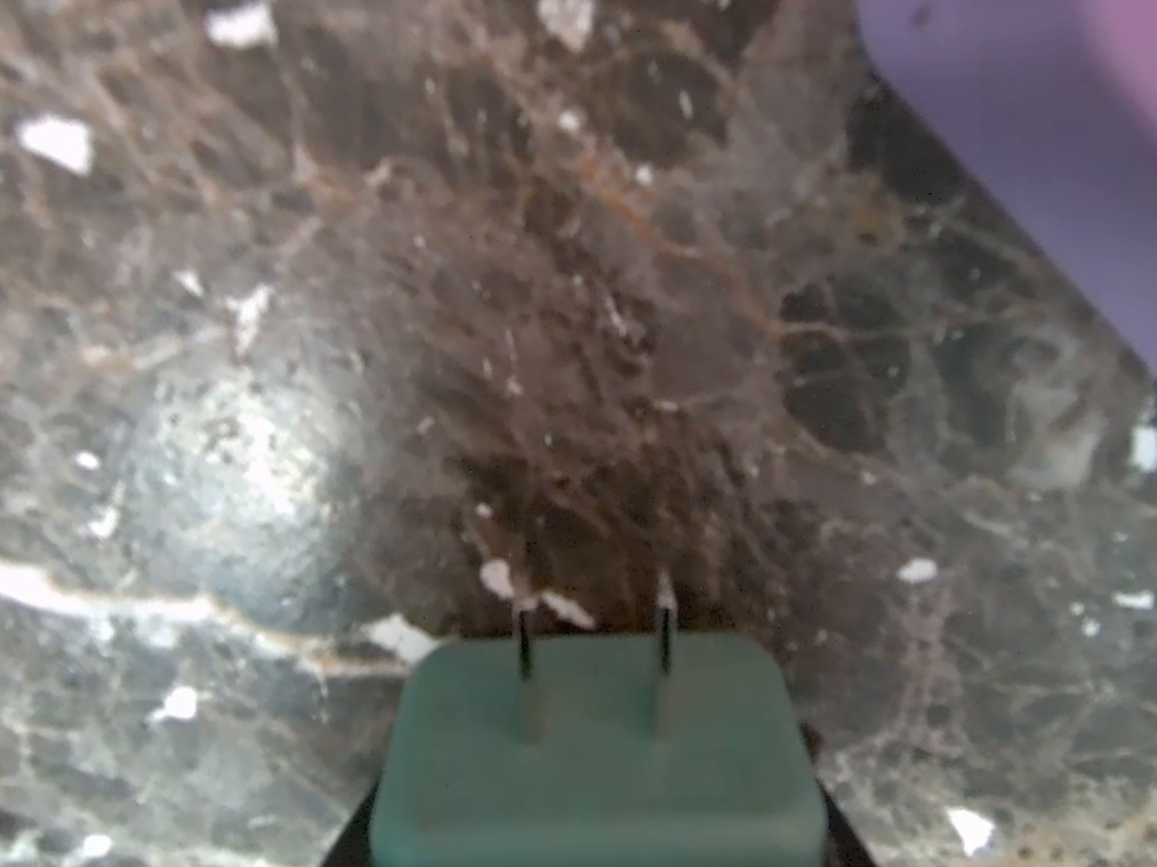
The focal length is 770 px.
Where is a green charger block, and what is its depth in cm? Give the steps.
Pixel: (596, 810)
Opposite edges: (371, 851), (825, 851)
Apparent size = 825 - 371 = 454 px
Physical size ≈ 4.0 cm
Depth = focal length · physical size / apparent size = 770 · 4.0 / 454 = 6.8 cm
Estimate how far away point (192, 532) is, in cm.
8.4
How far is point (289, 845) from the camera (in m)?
0.098
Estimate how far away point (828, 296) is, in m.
0.081
